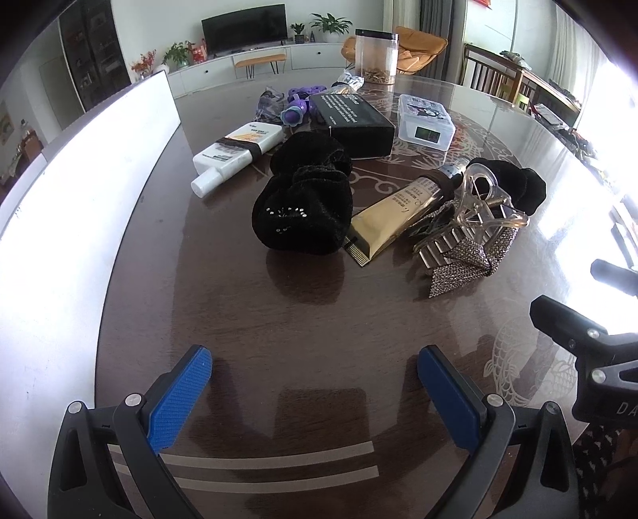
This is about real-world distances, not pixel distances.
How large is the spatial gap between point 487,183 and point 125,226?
10.72 inches

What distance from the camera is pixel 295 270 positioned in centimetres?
14.0

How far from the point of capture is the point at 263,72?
1.834 metres

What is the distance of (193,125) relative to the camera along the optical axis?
10.76 inches

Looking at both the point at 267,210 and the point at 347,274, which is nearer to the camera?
the point at 267,210

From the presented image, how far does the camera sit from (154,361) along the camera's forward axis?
113 mm

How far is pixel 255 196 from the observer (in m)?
0.175

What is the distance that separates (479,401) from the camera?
61 millimetres

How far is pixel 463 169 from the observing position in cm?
15.6

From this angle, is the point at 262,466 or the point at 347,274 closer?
the point at 262,466

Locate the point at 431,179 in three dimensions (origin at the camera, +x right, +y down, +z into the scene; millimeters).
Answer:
(85, -70, 150)

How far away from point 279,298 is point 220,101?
1.309 ft

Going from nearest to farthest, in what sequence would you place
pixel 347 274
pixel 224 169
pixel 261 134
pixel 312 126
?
pixel 347 274 → pixel 224 169 → pixel 261 134 → pixel 312 126

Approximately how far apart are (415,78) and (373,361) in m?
0.637

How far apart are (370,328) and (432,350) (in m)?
0.034

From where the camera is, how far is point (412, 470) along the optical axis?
0.267 ft

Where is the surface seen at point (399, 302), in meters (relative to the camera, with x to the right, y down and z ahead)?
(0.047, 0.014, 0.127)

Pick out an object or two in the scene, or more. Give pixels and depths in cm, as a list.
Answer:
- orange label (235, 154): 18.2 cm
- gold squeeze tube (393, 218): 14.4 cm
